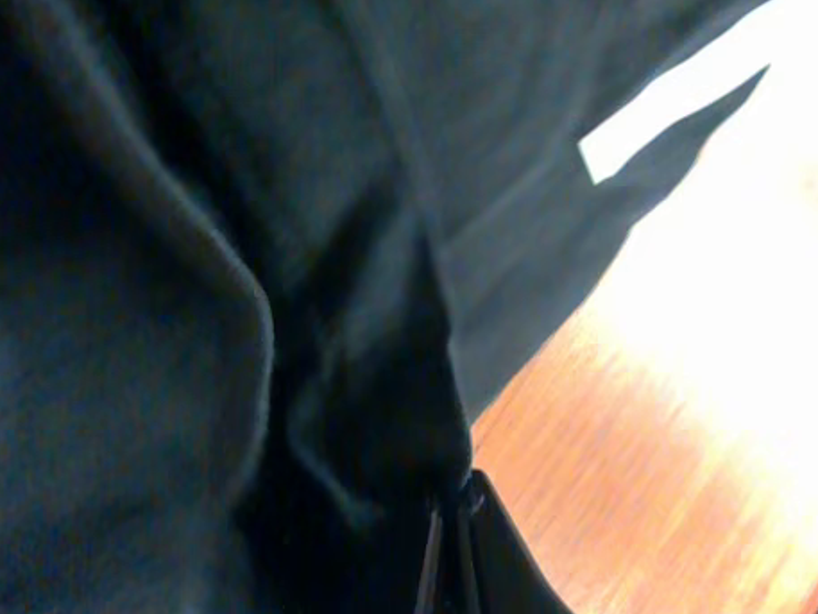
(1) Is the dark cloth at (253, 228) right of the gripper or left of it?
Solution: Left.
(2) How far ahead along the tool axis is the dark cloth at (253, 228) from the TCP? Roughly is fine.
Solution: 0.03 meters.
